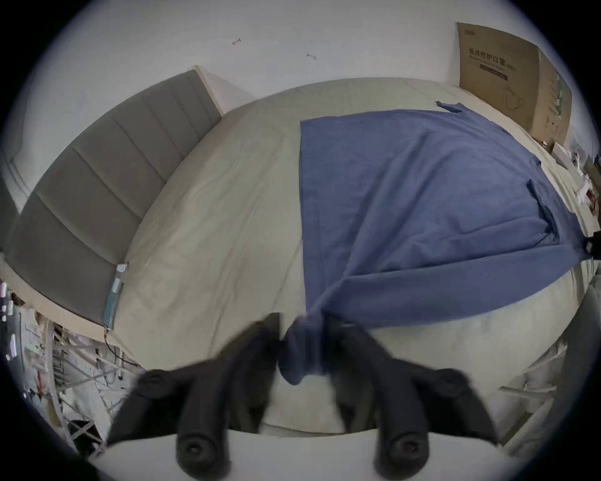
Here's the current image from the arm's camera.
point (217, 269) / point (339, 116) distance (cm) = 40.8
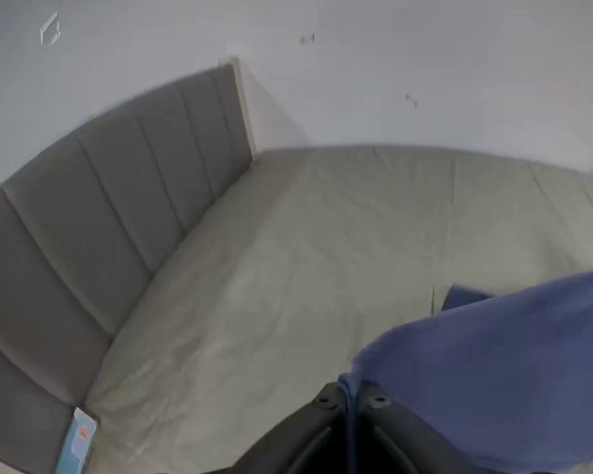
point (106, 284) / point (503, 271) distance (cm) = 73.4
